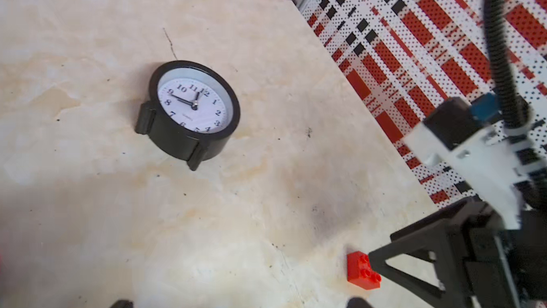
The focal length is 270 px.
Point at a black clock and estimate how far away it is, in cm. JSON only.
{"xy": [190, 111], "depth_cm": 30.0}
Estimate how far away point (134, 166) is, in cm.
27.1
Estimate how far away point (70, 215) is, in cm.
22.6
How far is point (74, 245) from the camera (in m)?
0.217
